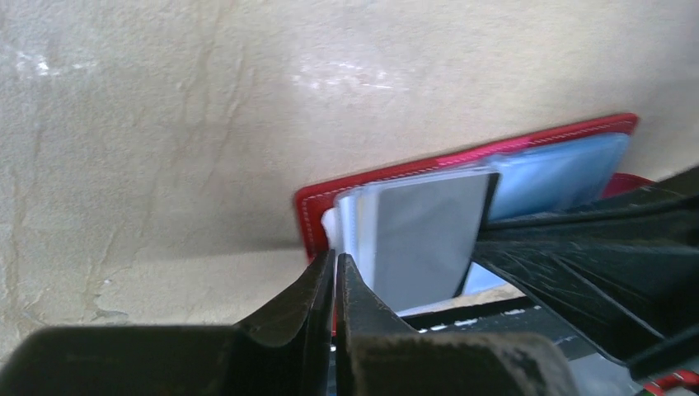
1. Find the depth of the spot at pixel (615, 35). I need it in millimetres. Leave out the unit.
133
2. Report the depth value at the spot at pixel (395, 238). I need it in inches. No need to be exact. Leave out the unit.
6
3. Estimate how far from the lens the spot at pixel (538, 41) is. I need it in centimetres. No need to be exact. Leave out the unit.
12
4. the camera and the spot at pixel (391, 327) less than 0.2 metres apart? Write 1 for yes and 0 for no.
1
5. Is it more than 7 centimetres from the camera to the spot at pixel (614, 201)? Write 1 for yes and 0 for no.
1
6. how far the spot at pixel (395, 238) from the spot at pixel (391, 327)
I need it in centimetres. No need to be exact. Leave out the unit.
8
